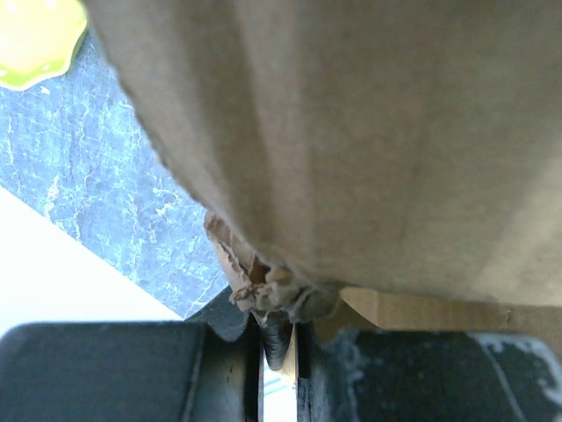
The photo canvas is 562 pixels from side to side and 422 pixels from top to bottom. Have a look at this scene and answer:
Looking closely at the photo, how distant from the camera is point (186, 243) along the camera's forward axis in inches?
14.96

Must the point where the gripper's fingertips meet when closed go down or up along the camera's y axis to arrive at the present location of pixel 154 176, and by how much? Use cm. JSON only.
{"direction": "up", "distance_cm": 5.4}

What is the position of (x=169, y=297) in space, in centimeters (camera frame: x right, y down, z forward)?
(-14.8, 10.8, 43.8)

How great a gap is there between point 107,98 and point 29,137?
10.8cm

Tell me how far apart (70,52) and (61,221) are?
209mm

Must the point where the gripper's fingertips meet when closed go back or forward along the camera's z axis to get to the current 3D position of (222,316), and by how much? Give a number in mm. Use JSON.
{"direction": "back", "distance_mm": 70}

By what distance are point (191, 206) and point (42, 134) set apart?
0.16 m

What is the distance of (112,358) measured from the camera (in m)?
0.03

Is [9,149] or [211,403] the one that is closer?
[211,403]

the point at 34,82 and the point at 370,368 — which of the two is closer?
the point at 370,368

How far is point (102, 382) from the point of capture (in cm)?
3.1

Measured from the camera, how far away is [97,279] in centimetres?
44.4

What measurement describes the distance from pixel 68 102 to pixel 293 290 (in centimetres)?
32.9

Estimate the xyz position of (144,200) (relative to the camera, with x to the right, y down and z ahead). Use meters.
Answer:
(-0.148, -0.012, 0.357)

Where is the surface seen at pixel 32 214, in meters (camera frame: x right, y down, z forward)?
(-0.298, 0.002, 0.399)

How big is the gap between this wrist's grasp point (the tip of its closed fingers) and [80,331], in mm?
117

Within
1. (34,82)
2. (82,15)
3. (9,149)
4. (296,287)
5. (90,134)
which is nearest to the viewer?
(296,287)

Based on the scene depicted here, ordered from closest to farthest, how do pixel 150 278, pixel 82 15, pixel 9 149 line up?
pixel 82 15 → pixel 9 149 → pixel 150 278

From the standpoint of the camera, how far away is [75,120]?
31.9cm

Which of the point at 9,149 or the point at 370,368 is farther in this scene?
the point at 9,149

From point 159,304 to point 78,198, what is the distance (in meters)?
0.17

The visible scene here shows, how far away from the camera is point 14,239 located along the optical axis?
16.83 inches

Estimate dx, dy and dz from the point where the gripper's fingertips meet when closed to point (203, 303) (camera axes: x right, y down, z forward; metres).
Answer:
(-0.103, 0.096, 0.284)

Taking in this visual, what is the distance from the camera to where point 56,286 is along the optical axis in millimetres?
436

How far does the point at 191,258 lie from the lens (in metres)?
0.39

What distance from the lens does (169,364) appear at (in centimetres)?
3.1

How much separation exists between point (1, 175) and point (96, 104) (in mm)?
166
